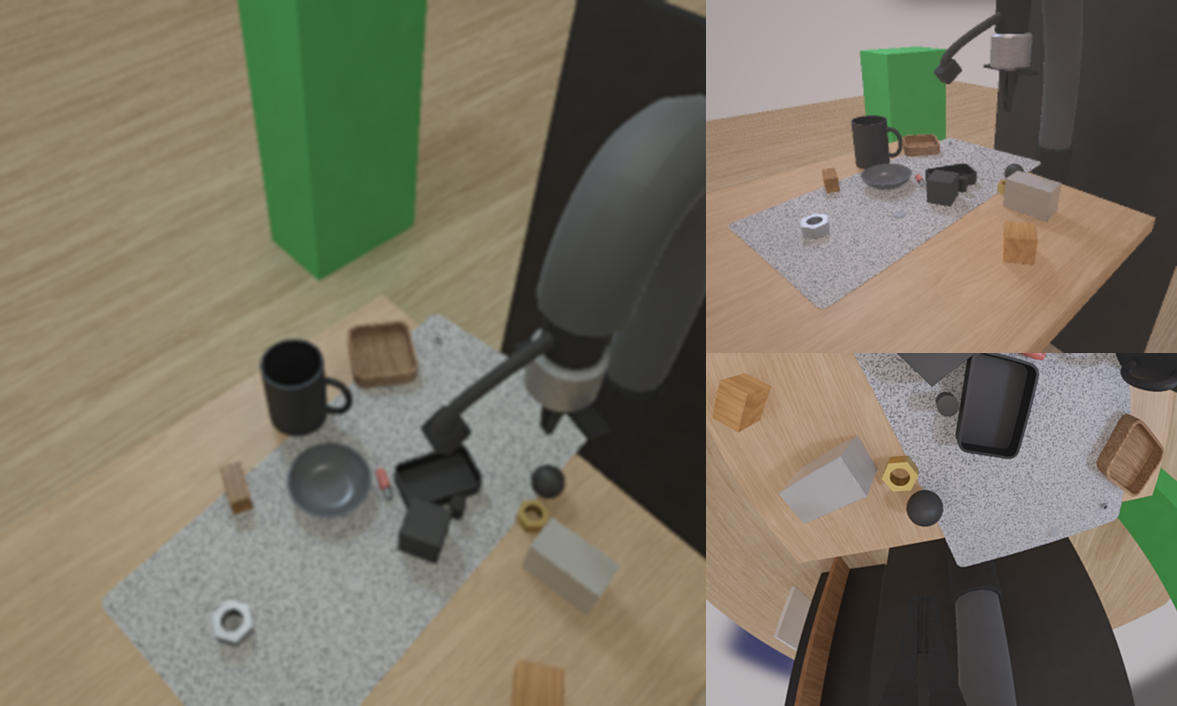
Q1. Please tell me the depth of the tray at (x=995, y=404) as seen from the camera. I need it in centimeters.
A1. Roughly 18.6cm from the viewpoint.

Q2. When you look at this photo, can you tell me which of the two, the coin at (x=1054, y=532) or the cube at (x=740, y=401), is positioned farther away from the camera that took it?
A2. Looks like the coin.

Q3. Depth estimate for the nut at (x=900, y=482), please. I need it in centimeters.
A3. The nut at (x=900, y=482) sits about 23.2cm away.

